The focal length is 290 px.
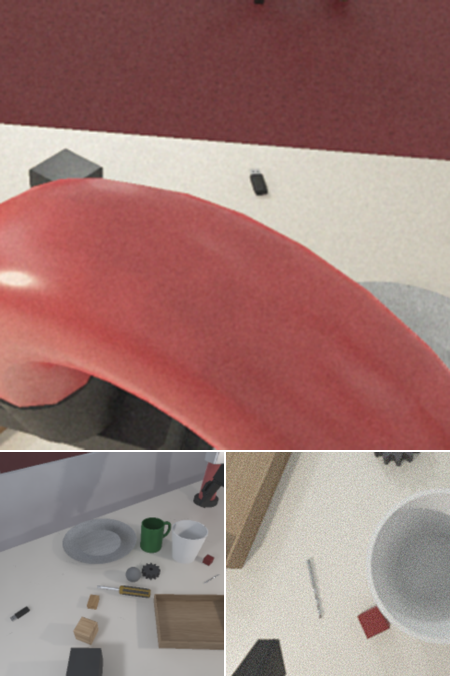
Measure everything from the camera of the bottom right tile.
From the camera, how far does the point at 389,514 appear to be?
17.1cm

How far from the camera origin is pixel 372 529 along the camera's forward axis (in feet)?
0.87

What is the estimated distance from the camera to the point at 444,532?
0.23 m

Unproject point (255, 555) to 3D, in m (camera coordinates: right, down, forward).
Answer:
(-0.075, -0.008, 0.288)

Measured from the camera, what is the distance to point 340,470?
27.4cm

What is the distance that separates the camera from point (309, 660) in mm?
275

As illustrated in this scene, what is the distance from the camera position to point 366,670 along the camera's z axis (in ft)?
0.86

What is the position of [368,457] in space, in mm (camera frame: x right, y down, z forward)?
(28, -101, 268)

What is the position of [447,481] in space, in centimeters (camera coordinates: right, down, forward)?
(10.0, -7.5, 25.2)

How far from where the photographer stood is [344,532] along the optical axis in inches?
10.67

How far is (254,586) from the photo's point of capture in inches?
11.33

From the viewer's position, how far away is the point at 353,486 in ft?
0.89
